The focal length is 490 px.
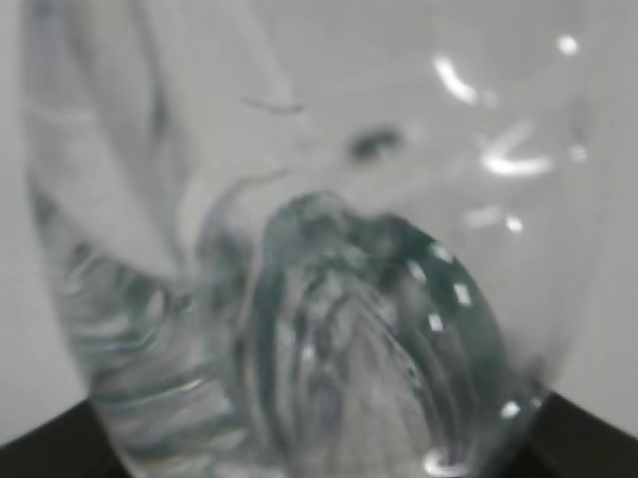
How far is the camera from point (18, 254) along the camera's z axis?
24.7 centimetres

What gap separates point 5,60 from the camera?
27.4 cm

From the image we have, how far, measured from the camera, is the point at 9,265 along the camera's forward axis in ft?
0.786

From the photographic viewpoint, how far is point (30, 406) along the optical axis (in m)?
0.230

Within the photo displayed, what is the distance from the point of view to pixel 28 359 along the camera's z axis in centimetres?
23.6

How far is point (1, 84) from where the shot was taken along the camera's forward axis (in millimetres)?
267

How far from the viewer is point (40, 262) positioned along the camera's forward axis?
260 millimetres

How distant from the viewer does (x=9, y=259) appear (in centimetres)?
24.1
